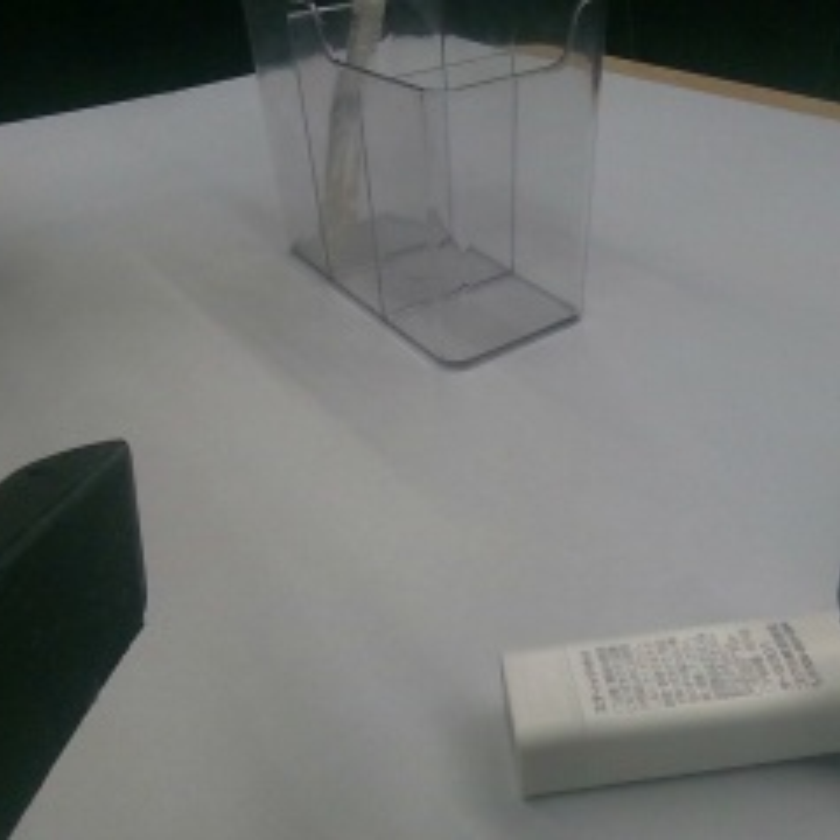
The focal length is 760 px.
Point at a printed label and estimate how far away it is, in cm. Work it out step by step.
Pixel: (698, 691)
Edges: (580, 684), (801, 651)
Apparent size = sqrt((801 - 580)^2 + (684 - 651)^2) = 223 px
Actual size: about 3.9 cm
Distance from the camera = focal length * actual size / apparent size = 760 * 3.9 / 223 = 13.3 cm
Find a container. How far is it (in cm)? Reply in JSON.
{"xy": [439, 180], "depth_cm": 20.9}
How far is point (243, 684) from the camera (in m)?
0.159
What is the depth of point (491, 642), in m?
0.164
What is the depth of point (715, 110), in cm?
44.6
